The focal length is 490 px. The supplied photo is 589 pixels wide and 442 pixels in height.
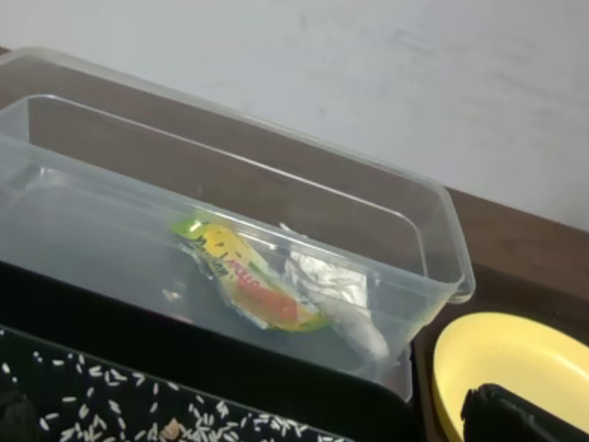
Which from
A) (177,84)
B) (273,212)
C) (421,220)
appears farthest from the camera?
(177,84)

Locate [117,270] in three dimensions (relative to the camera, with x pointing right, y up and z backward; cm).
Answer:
(-10.7, -3.0, -28.8)

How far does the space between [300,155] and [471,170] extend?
0.333m

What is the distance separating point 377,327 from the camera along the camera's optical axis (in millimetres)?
289

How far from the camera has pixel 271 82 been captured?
22.97 inches

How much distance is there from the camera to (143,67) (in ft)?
1.909

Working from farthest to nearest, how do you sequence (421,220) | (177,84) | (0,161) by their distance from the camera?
(177,84)
(421,220)
(0,161)

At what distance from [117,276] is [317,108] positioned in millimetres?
373

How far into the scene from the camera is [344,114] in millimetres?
597

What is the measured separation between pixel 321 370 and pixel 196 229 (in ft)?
0.338

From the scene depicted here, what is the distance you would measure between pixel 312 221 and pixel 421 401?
0.152 metres

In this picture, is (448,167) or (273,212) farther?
(448,167)

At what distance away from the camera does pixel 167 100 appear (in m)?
0.354

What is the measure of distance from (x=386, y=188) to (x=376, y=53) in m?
0.253

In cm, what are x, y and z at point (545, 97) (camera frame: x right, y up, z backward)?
(27.6, 13.6, -57.5)

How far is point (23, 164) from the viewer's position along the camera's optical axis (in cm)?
25.0

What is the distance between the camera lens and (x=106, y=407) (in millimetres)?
247

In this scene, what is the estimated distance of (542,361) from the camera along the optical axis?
39.2 centimetres

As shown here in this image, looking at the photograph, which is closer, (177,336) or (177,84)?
(177,336)

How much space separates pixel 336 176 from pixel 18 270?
0.729ft

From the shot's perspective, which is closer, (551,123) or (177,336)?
(177,336)

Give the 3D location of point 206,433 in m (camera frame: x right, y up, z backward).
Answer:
(-0.047, -0.114, -0.255)

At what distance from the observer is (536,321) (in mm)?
405
